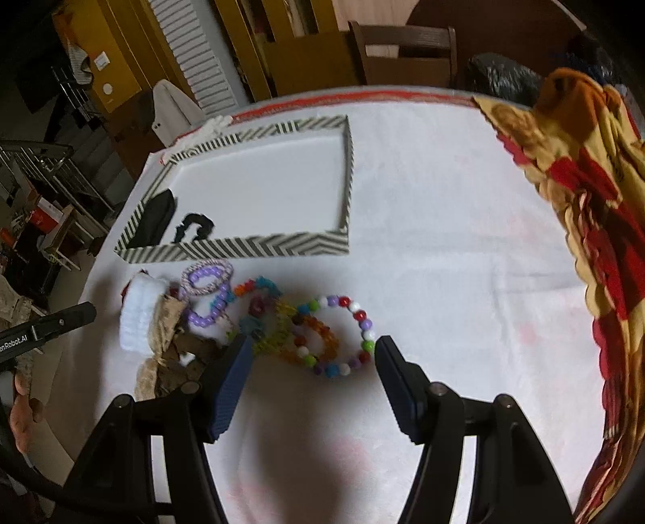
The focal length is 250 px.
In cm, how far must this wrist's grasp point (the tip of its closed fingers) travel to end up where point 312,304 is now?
7.4

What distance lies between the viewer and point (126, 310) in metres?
0.19

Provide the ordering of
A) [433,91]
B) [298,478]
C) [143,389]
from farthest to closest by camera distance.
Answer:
[433,91] > [143,389] > [298,478]

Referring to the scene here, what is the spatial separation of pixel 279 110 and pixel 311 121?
7.82 inches

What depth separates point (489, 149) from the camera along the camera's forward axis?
0.27m

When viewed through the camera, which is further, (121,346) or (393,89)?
(393,89)

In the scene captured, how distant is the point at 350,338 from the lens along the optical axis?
19.0 centimetres

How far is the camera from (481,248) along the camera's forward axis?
0.662 feet

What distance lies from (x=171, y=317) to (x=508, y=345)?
11.57 inches

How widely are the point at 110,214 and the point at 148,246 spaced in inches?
87.96

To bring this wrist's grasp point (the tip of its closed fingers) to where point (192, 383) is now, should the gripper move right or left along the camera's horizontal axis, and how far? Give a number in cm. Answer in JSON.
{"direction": "left", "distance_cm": 4.4}

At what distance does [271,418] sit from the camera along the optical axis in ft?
0.56

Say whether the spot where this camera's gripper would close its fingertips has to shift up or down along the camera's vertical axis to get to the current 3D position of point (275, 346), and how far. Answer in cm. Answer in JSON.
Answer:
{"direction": "down", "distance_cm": 2.1}

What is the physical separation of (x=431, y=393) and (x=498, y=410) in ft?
0.09

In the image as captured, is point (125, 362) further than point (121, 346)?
Yes

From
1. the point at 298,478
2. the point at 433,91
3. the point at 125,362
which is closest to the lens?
the point at 298,478

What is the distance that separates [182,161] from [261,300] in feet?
1.18

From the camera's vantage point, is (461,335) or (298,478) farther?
(461,335)

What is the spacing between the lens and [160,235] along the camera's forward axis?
0.30 metres

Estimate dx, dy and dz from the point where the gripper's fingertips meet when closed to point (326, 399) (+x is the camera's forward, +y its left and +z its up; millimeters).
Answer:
(41, -10, -57)

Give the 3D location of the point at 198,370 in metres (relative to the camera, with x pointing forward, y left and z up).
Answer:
(0.180, 0.094, -0.078)

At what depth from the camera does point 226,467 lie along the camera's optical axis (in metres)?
0.15

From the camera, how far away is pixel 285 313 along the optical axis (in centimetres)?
20.7

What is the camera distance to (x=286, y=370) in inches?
7.40

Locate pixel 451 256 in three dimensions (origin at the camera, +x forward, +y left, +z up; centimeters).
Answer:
(20.6, -13.1, 1.8)

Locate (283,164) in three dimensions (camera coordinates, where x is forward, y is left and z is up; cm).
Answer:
(32.0, 4.0, 15.6)

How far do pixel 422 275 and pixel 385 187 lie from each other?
120 mm
